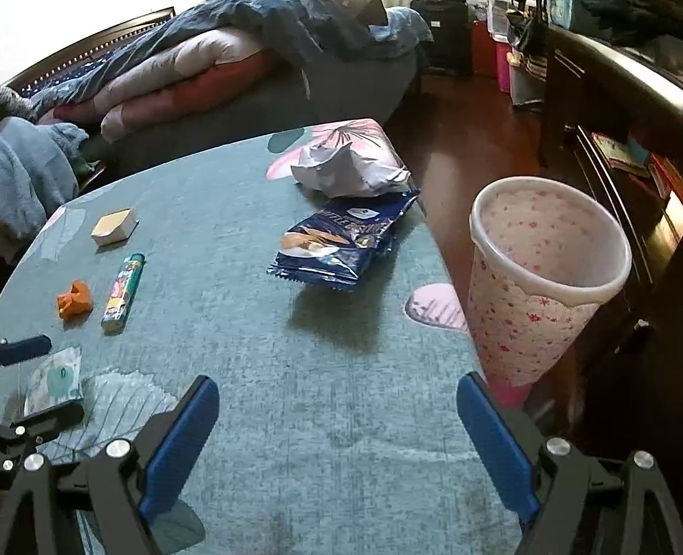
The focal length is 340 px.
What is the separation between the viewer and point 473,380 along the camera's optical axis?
0.099 meters

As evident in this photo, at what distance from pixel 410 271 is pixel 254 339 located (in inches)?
4.24

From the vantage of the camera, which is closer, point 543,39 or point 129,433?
point 129,433

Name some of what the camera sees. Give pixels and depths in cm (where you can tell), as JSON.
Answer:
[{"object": "flowered bin", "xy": [542, 277]}, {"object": "blue snack bag", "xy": [344, 242], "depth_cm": 20.8}, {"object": "crumpled paper", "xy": [346, 171], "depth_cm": 26.3}]

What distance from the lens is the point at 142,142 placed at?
27.52 inches

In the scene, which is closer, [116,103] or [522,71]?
[116,103]

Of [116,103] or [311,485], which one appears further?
[116,103]

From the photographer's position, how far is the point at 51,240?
14.31 inches

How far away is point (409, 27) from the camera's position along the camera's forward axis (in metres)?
1.306

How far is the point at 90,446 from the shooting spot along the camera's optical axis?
0.154m

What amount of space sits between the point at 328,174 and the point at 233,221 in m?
0.096

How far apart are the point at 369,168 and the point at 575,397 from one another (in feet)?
2.117

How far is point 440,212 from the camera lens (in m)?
1.092

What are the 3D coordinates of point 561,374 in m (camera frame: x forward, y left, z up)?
(0.602, -0.482, -0.209)

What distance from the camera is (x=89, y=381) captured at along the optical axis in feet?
0.620

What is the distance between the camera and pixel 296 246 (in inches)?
7.75

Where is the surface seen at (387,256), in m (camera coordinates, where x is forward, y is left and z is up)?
(0.230, -0.032, 0.015)

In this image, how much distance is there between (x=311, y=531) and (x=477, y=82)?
276.4 centimetres
